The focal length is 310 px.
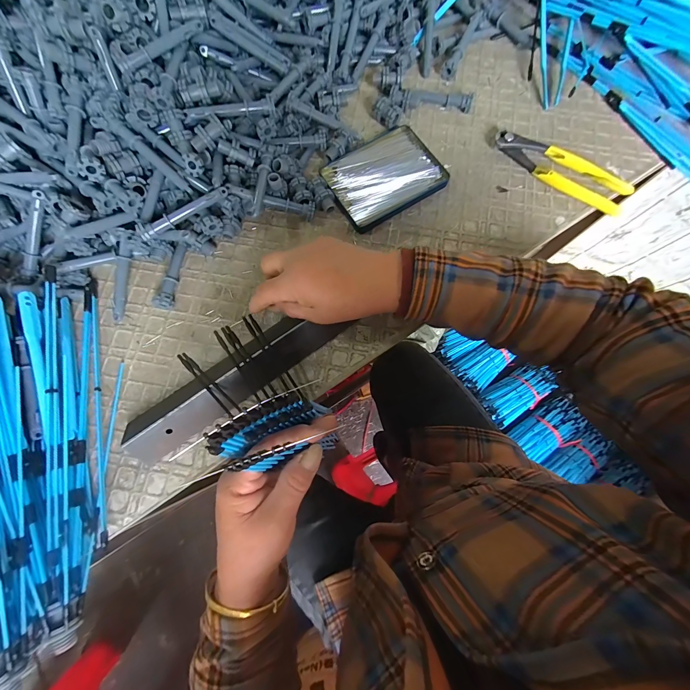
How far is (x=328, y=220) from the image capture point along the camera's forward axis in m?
0.360

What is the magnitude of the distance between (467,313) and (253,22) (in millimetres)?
429

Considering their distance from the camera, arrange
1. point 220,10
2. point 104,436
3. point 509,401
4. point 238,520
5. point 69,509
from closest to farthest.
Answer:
point 238,520 < point 69,509 < point 104,436 < point 220,10 < point 509,401

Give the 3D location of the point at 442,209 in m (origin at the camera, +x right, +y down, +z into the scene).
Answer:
(0.115, -0.160, 0.362)

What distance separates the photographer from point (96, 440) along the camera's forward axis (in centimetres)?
29.7

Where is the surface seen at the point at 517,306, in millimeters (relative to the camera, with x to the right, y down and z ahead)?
(134, -30, 238)

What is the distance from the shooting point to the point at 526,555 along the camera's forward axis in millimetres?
184

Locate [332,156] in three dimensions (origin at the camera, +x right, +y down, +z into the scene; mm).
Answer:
(-14, -223, 363)

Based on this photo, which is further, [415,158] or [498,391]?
[498,391]

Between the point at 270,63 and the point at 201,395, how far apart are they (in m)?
0.393

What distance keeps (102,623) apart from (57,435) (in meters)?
1.015

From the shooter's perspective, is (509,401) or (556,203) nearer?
(556,203)

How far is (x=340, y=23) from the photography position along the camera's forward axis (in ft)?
1.224

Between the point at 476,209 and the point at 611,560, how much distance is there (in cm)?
34.0

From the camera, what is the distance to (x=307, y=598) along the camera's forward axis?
0.419 m

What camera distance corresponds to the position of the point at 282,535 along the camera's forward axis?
21.0cm

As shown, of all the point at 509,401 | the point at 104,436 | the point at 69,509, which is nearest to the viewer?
the point at 69,509

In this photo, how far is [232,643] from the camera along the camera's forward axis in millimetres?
217

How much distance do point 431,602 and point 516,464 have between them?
1.025 feet

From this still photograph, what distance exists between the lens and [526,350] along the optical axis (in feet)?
0.852

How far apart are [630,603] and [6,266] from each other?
1.929ft

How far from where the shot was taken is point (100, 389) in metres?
0.304

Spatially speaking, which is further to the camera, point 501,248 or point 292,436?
point 501,248
